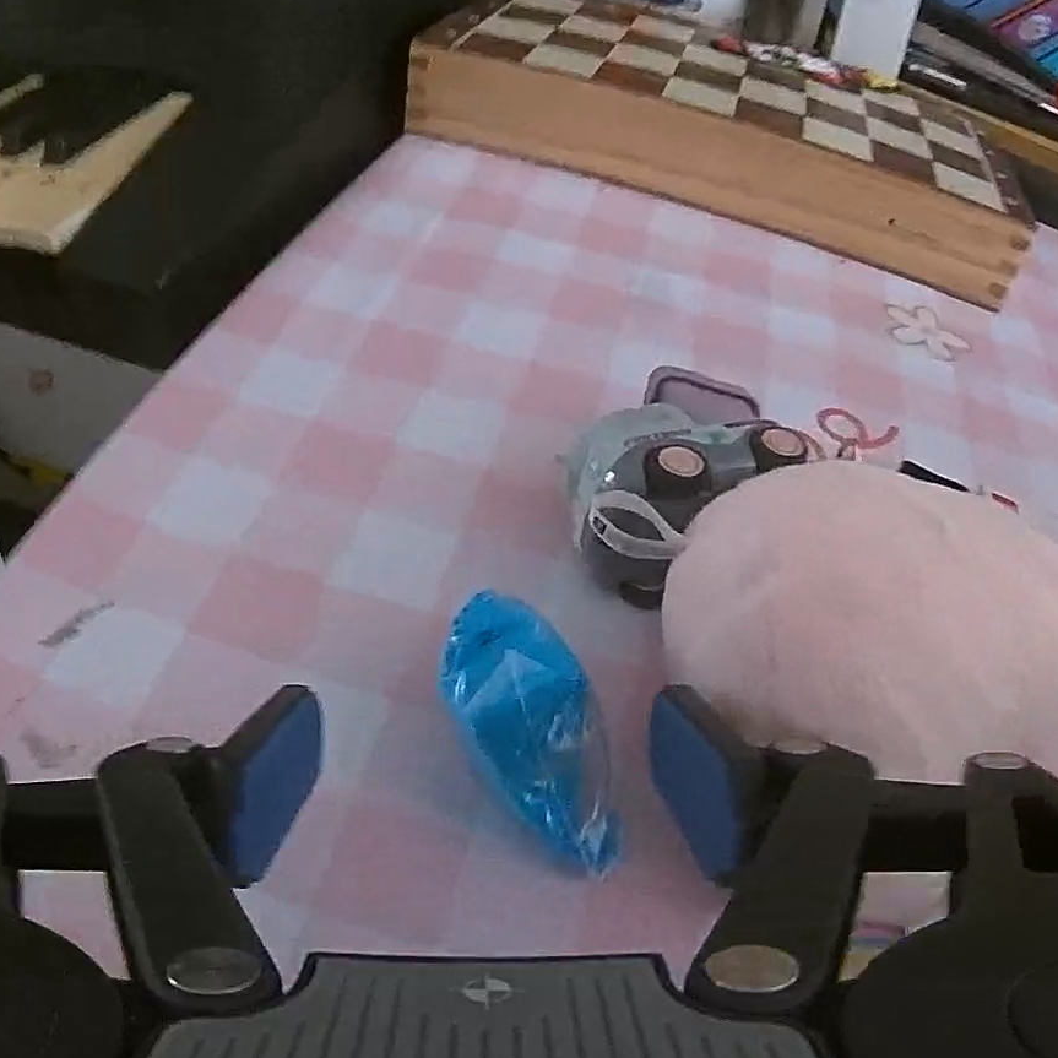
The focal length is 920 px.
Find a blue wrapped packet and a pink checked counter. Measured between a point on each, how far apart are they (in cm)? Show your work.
Blue wrapped packet: pixel (529, 730), depth: about 16.3 cm
Pink checked counter: pixel (320, 433), depth: about 26.0 cm
Offset across the image: about 8.1 cm
Depth offset = 26.0 - 16.3 = 9.7 cm
Total distance = sqrt(offset across the image^2 + depth offset^2) = sqrt(8.1^2 + 9.7^2) = 12.6 cm
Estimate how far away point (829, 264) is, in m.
0.364
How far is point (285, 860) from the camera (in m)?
0.173
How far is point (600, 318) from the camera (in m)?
0.315
